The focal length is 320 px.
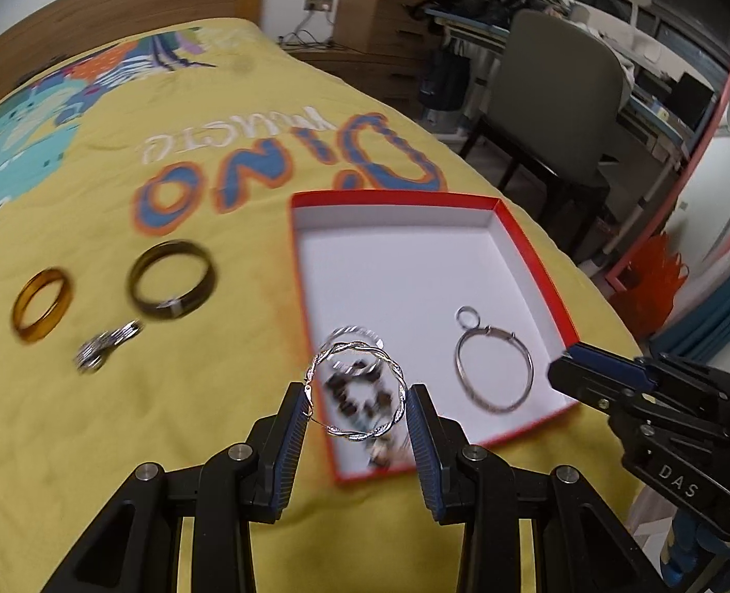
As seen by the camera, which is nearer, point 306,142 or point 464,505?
point 464,505

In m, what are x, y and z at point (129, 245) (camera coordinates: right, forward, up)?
(-0.206, 0.222, 0.048)

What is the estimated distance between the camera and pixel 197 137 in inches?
13.68

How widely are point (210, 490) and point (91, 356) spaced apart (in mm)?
187

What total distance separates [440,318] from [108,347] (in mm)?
253

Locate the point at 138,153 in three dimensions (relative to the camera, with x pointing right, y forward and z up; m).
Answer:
(-0.298, 0.313, 0.195)

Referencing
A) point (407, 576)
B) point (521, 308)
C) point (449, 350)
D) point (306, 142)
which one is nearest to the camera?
point (407, 576)

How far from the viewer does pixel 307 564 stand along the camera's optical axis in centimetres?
12.6

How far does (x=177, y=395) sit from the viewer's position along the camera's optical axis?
0.544 ft

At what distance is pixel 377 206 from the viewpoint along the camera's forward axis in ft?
0.884

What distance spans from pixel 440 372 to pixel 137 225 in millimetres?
291

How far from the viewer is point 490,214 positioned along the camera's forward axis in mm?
304

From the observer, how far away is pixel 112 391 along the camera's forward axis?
15.3 centimetres

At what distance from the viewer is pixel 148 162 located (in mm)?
298

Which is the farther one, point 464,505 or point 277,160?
point 277,160

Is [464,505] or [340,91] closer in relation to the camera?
[464,505]

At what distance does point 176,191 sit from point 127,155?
159 mm

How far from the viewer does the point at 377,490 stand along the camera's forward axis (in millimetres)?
159

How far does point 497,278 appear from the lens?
0.923 ft

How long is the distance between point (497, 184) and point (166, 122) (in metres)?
1.457

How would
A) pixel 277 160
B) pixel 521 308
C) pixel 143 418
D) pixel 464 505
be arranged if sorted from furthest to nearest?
pixel 277 160
pixel 521 308
pixel 143 418
pixel 464 505

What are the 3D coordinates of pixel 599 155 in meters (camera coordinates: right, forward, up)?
(0.667, 0.656, 0.407)

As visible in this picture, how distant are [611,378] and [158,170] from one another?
0.438 meters
